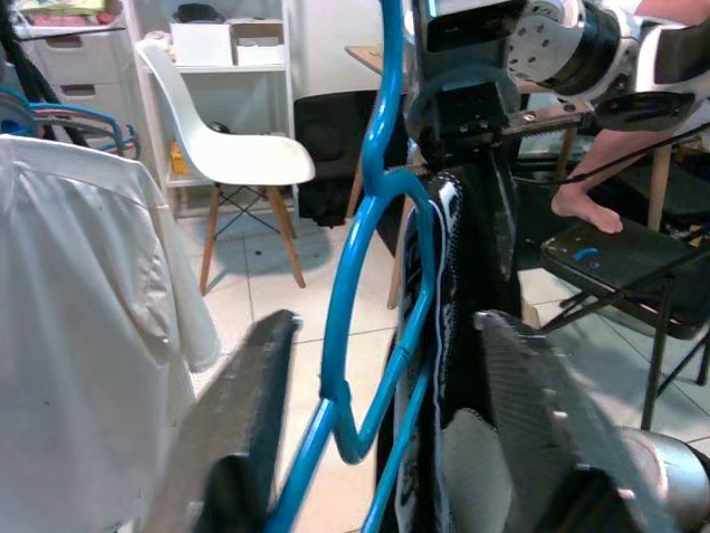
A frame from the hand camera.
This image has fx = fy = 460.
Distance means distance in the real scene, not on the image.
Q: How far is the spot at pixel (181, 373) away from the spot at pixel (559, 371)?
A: 0.67 m
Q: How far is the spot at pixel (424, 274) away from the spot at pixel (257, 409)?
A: 0.11 m
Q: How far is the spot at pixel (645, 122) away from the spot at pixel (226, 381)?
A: 0.36 m
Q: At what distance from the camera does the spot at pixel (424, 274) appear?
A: 0.17 m
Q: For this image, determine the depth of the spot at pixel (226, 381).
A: 0.08 m
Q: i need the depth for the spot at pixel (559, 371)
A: 0.08 m
